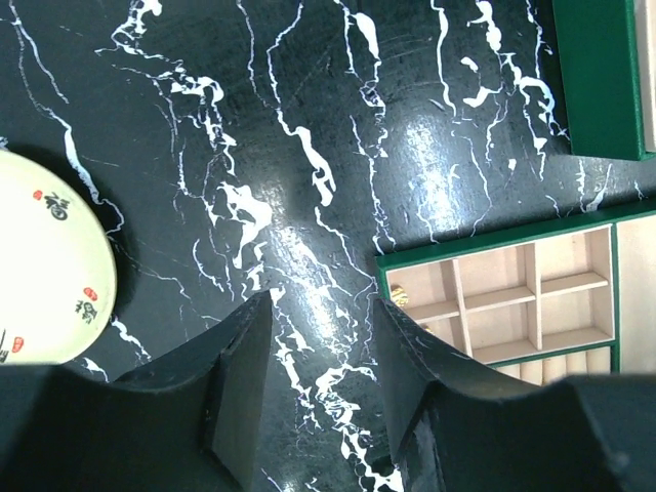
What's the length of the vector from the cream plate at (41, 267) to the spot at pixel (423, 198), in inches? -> 10.3 in
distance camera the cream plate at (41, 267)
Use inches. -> 10.6 in
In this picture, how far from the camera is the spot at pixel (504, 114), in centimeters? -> 24.8 cm
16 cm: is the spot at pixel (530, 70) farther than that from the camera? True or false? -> true
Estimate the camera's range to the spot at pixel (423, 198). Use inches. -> 10.3 in
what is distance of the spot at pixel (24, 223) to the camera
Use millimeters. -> 260 mm
